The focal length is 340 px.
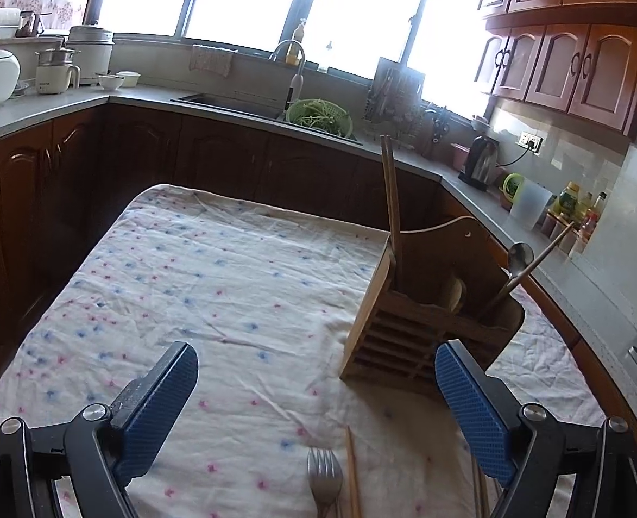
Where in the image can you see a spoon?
(518, 261)

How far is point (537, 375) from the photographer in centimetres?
41.4

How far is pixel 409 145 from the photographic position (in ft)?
5.343

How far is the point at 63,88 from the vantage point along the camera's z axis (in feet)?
3.049

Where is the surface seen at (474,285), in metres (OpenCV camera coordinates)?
(0.162, 0.028, 0.322)

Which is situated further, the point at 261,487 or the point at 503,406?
the point at 261,487

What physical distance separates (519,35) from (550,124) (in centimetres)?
47.7

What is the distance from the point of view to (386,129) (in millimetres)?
1581

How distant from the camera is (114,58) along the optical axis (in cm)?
141.9

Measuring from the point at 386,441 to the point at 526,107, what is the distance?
1934 mm

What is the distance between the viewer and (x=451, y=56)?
167.5 centimetres

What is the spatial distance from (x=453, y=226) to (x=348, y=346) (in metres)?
0.165

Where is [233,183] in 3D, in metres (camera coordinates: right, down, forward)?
(-0.340, -0.301, 1.285)

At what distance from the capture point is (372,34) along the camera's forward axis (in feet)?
5.293

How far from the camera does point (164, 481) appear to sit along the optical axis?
0.607 ft

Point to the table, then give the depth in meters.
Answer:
[221, 277], 0.415 meters

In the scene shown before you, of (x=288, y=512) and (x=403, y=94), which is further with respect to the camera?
(x=403, y=94)

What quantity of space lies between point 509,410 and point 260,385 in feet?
0.846

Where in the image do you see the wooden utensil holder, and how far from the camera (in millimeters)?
(430, 326), 288 millimeters

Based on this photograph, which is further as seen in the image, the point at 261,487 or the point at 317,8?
the point at 317,8
